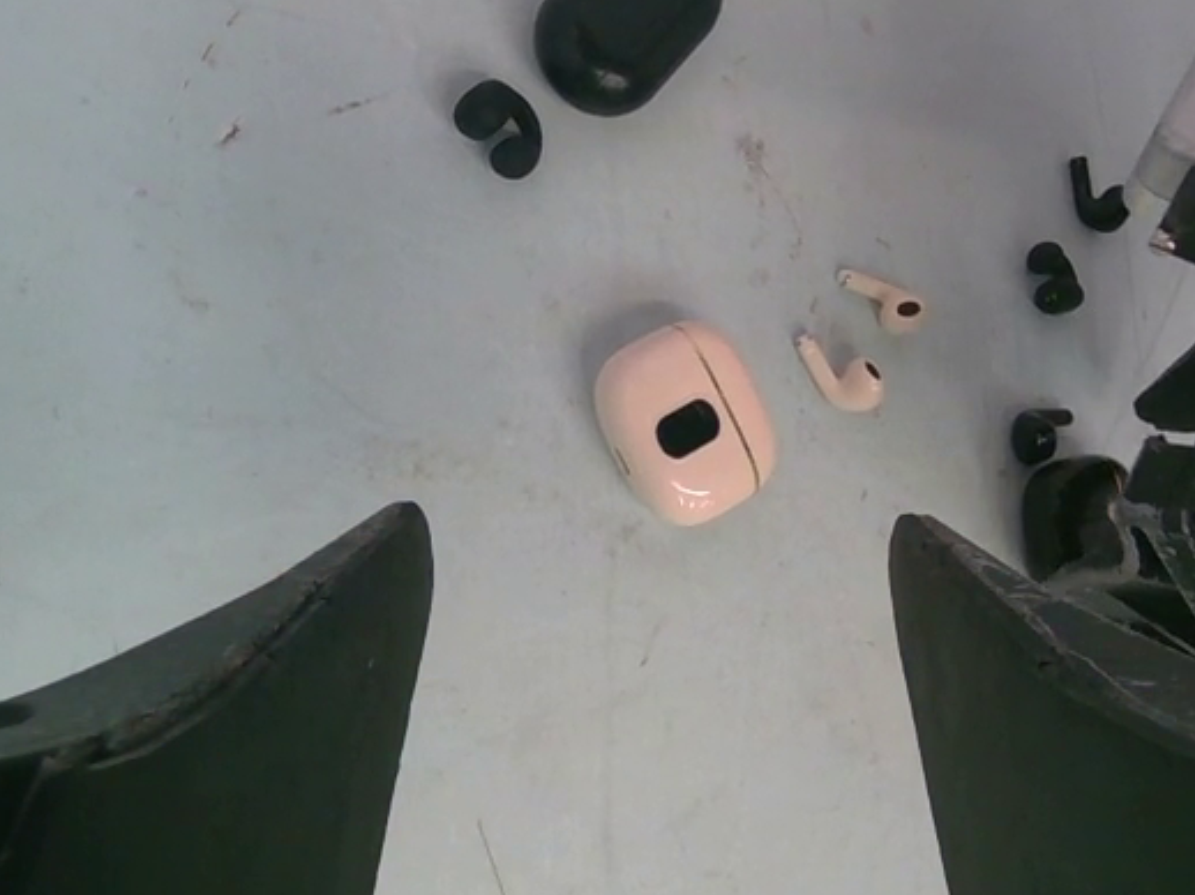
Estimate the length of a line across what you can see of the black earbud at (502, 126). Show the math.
True span ≈ 2.6 cm
Endpoints: (469, 89), (536, 164)
Span in pixels = √((536 − 469)² + (164 − 89)²) = 101 px
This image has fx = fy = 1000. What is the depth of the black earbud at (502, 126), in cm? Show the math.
Depth = focal length × true span / span in pixels = 1000 × 2.6 / 101 = 25.7 cm
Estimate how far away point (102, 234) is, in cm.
23.1
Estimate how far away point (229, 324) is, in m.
0.241
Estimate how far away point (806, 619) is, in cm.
30.4
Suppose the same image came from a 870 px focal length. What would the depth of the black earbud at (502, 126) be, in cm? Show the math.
Depth = focal length × true span / span in pixels = 870 × 2.6 / 101 = 22.4 cm
